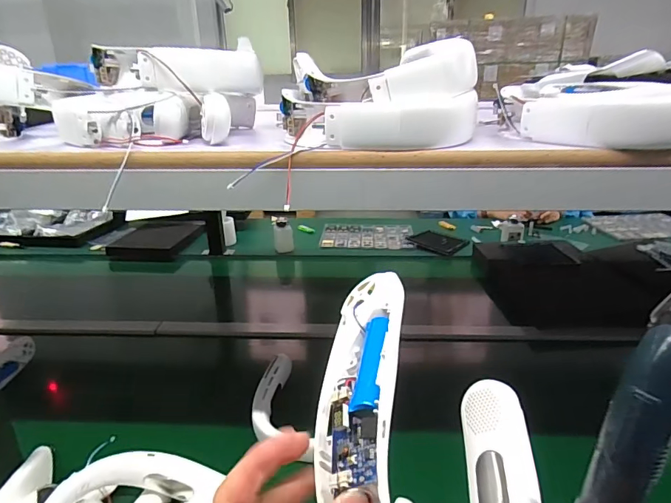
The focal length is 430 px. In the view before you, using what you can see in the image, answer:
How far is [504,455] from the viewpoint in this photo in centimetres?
33.5

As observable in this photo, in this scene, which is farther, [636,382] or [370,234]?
[370,234]

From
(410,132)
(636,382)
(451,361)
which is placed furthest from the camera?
(451,361)

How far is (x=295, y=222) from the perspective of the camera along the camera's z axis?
66.94 inches

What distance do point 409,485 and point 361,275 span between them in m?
0.65

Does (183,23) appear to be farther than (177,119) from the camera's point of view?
Yes

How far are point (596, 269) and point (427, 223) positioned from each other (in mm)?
645

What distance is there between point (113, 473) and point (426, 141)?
485 mm

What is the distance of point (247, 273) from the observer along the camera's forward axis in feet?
4.85

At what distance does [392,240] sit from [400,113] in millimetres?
1152

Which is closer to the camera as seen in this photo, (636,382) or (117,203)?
(636,382)

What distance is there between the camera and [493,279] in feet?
4.28

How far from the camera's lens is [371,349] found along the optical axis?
270 millimetres

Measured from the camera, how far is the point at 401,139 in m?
0.39

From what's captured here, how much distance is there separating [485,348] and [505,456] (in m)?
0.78

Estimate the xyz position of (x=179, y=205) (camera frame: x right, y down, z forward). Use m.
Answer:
(-0.613, -0.181, 1.707)

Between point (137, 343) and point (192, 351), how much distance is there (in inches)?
7.17

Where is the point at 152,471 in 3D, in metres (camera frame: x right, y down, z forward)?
(-0.213, 0.256, 0.507)

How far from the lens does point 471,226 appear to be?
5.447 ft

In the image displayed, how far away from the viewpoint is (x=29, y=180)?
191.9 centimetres

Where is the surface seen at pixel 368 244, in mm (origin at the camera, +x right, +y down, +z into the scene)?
(113, -24, 1488)

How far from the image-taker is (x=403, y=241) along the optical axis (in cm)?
149.4

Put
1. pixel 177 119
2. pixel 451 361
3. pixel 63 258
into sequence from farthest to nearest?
pixel 63 258 → pixel 451 361 → pixel 177 119
